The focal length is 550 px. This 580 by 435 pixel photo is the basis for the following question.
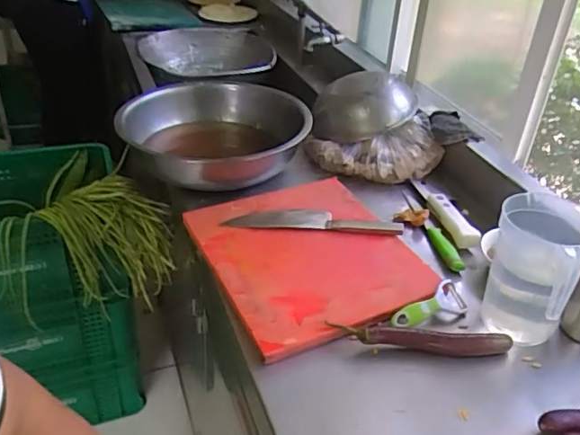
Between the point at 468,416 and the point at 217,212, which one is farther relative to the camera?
the point at 217,212

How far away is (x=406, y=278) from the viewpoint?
3.093ft

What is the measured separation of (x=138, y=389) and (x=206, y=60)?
1.227 m

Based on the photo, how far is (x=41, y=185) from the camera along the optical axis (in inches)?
59.10

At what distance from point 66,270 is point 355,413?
88.0 centimetres

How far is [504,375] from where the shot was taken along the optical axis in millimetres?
802

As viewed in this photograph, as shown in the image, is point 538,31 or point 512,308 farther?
point 538,31

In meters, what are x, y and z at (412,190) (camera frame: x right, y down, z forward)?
(0.276, -0.062, 1.219)

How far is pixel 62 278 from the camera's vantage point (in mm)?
1360

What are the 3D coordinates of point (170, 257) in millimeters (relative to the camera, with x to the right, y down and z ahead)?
(-291, 98, 1358)

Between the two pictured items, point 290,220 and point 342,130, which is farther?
point 342,130

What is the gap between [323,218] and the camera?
1.064m

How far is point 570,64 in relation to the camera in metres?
1.410

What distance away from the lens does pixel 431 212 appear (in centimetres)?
110.1

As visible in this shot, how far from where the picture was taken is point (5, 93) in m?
2.566

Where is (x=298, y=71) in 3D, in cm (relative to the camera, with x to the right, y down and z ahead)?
(2.8, -49.9, 187.1)

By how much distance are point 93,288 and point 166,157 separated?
0.440 m

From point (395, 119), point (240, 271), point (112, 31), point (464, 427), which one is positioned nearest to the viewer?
point (464, 427)

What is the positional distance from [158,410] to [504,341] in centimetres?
125.5

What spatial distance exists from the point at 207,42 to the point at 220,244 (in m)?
1.393

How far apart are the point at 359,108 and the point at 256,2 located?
123.2cm

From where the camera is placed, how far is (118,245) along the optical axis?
1284 millimetres

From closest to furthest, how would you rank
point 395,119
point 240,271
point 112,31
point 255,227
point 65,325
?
1. point 240,271
2. point 255,227
3. point 395,119
4. point 65,325
5. point 112,31
